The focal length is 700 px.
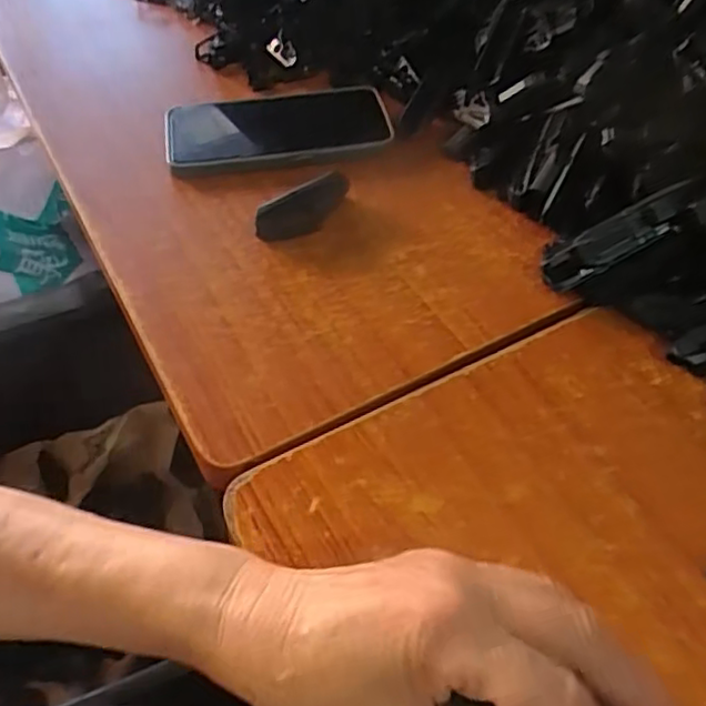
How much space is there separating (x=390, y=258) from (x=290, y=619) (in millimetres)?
252

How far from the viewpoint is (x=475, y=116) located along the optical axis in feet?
1.66

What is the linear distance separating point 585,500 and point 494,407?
0.06 metres

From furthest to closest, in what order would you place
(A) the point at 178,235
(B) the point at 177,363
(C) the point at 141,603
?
(A) the point at 178,235 > (B) the point at 177,363 > (C) the point at 141,603

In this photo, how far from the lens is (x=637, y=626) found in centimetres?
32.5

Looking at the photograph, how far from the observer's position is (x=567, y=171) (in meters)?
0.46

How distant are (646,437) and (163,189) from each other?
34.4cm

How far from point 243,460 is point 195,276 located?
139 millimetres

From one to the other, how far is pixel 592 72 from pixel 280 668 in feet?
1.39

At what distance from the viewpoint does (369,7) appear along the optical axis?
0.60 metres

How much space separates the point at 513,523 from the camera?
34.7 cm

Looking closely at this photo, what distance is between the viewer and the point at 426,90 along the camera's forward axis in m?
0.54

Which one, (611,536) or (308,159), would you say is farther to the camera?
(308,159)

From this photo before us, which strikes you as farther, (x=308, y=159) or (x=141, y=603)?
(x=308, y=159)

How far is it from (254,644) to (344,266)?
24.9 centimetres

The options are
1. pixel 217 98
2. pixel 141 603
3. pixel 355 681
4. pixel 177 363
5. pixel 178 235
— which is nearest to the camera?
pixel 355 681

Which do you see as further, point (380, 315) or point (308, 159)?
point (308, 159)

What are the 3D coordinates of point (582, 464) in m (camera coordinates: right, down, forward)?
(0.115, 0.056, 0.370)

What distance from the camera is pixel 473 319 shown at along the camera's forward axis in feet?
1.39

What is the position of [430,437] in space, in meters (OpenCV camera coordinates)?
(0.039, 0.043, 0.372)

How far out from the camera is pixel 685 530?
0.35 meters

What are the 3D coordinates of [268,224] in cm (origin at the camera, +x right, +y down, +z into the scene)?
(-5.5, -8.3, 45.0)

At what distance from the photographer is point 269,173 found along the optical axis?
49.7 cm
